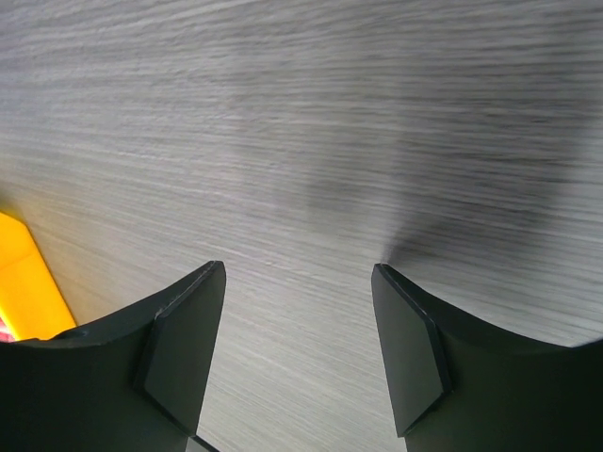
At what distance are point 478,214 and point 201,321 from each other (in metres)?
0.097

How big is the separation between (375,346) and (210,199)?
0.114 meters

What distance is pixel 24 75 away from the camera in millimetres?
253

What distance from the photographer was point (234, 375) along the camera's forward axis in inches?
11.23

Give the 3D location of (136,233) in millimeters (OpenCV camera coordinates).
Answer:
(-121, 5, 266)

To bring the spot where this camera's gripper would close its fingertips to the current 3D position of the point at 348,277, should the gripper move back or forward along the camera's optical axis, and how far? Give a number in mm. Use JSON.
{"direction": "forward", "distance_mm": 20}

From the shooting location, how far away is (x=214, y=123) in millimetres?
172

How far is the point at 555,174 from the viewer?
0.346 feet

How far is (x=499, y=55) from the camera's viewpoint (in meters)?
0.100

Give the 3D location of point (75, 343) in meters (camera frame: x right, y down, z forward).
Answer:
(-0.039, 0.020, 0.063)

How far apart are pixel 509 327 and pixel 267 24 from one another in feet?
0.469

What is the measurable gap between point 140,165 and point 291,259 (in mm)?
113

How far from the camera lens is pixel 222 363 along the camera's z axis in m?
0.286

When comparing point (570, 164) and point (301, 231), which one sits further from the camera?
point (301, 231)

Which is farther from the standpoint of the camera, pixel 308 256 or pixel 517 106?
pixel 308 256

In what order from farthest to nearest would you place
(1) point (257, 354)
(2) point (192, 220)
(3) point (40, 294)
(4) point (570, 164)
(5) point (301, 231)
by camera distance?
(3) point (40, 294) > (1) point (257, 354) > (2) point (192, 220) > (5) point (301, 231) > (4) point (570, 164)

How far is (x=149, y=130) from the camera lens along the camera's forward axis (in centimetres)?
20.2

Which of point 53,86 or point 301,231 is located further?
point 53,86

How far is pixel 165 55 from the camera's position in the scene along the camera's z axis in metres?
0.169

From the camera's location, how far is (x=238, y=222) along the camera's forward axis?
0.641 feet

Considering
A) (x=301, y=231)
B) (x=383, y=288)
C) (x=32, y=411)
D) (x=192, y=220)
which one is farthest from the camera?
(x=192, y=220)

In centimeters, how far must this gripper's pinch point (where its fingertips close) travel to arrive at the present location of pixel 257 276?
6.4

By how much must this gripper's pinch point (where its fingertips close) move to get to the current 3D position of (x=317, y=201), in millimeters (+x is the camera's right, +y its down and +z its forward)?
(9, -29, 10)

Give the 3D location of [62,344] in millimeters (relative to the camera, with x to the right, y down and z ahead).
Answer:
(-40, 20, 61)

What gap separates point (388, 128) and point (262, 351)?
0.575 feet

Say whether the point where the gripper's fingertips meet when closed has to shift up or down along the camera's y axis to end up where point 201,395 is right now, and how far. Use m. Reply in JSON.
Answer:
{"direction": "down", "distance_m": 0.037}

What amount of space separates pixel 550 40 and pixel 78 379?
12.5 cm
